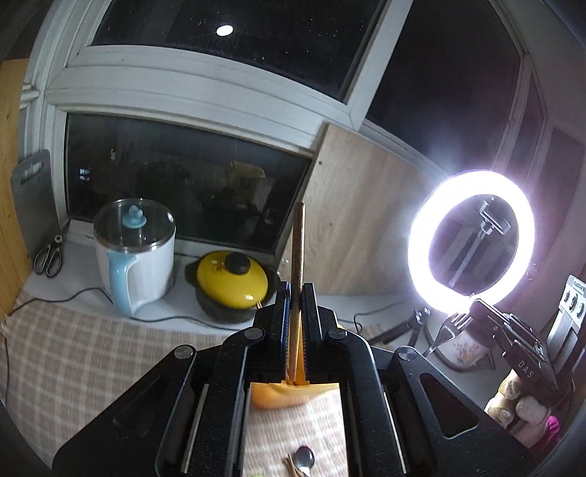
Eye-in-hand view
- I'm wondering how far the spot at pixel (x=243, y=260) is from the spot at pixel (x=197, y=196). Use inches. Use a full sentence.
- The spot at pixel (x=197, y=196) and the spot at pixel (x=243, y=260) sit about 8.1 in from each other.
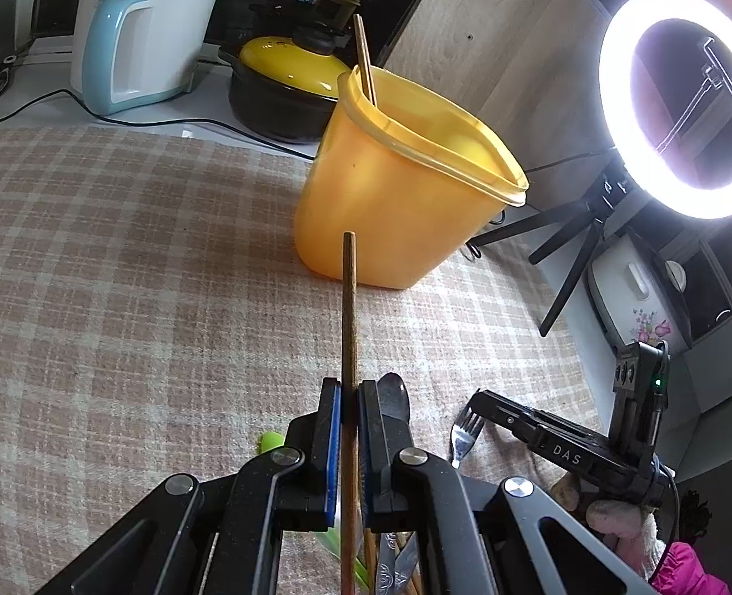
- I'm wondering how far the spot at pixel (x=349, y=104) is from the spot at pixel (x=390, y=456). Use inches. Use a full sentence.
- The spot at pixel (x=390, y=456) and the spot at pixel (x=349, y=104) sit about 6.8 in from each other.
